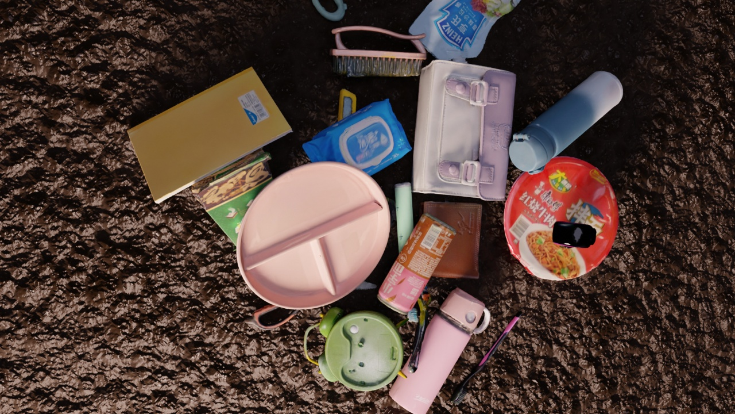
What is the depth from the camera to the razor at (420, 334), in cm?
80.7
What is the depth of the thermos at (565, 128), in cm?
80.8
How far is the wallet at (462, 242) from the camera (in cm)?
83.8
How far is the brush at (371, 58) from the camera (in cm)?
78.8
